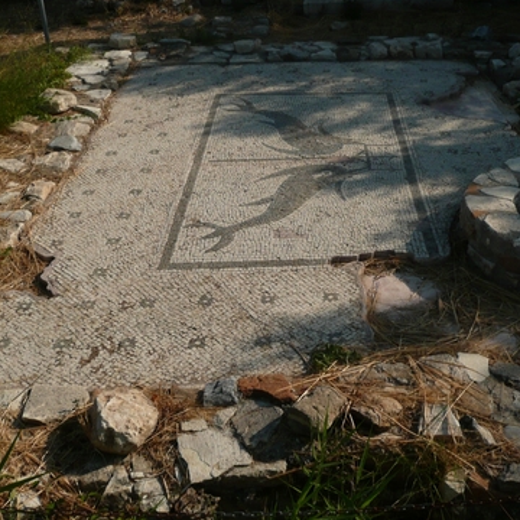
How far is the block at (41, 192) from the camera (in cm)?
336.7
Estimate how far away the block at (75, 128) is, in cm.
402.2
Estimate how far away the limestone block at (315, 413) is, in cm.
212.7
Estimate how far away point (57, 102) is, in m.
4.266
